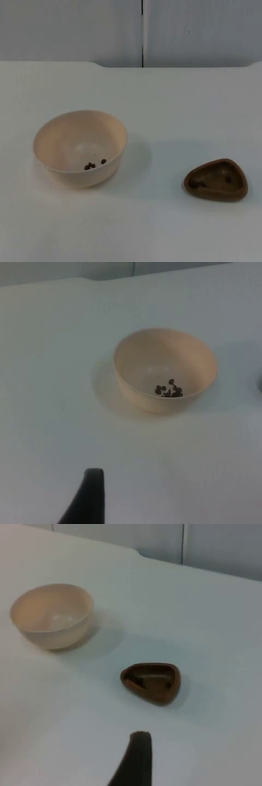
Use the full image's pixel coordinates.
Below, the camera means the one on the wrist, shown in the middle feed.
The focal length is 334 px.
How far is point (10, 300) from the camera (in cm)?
68.2
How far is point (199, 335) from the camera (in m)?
0.613
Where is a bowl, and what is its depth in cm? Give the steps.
Position in the image: (165, 369)
Endpoints: (127, 398), (194, 336)
Span in the image = sqrt((194 - 127)**2 + (398 - 336)**2) = 91 px
Actual span ~ 14.0 cm
Depth = focal length * actual span / span in the image = 334 * 14.0 / 91 = 51.4 cm
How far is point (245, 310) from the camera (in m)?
0.664
